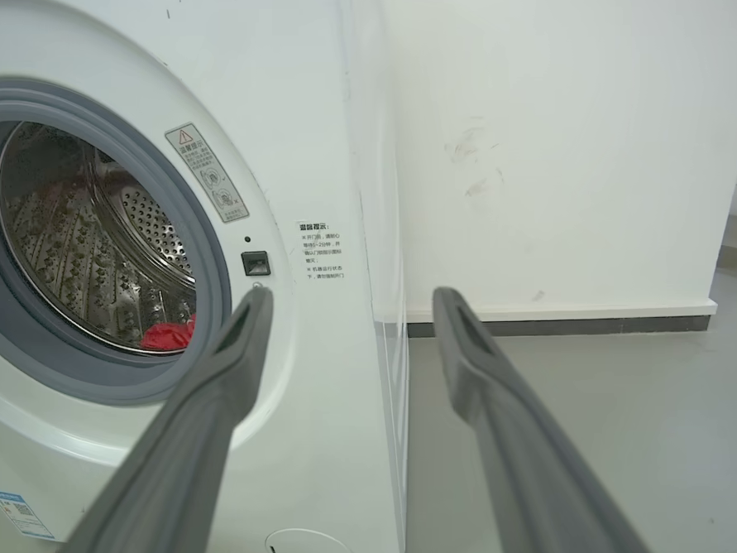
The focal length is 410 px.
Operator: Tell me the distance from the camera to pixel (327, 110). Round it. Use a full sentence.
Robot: The distance between the camera and pixel (327, 110) comes out to 27 cm.
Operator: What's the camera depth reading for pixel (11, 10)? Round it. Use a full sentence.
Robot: From where the picture was taken, pixel (11, 10) is about 27 cm away.
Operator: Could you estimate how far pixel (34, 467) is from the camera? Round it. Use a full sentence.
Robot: The estimated depth of pixel (34, 467) from the camera is 50 cm.
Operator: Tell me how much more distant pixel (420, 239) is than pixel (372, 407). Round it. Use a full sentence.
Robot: Behind pixel (372, 407), at a greater camera distance, sits pixel (420, 239), by 55 cm.
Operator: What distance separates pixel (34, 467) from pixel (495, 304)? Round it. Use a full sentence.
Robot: A string stretched from pixel (34, 467) to pixel (495, 304) would measure 90 cm.
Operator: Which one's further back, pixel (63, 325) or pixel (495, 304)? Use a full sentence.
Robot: Between pixel (495, 304) and pixel (63, 325), the one that lies farther from the camera is pixel (495, 304).
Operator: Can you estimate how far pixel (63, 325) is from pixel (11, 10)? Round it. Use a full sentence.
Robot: The actual distance between pixel (11, 10) and pixel (63, 325) is close to 38 cm.
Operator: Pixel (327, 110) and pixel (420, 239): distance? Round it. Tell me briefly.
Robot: Pixel (327, 110) and pixel (420, 239) are 68 cm apart.
